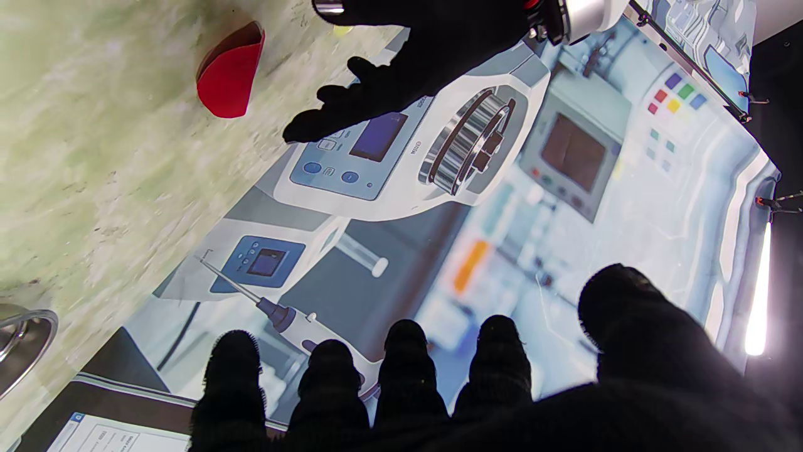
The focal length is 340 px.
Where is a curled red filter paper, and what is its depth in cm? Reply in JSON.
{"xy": [229, 72], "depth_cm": 26.1}
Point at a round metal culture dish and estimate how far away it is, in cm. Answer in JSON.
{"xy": [19, 341], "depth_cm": 23.5}
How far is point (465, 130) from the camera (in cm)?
75.8
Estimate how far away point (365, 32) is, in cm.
51.7
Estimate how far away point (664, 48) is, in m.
1.011
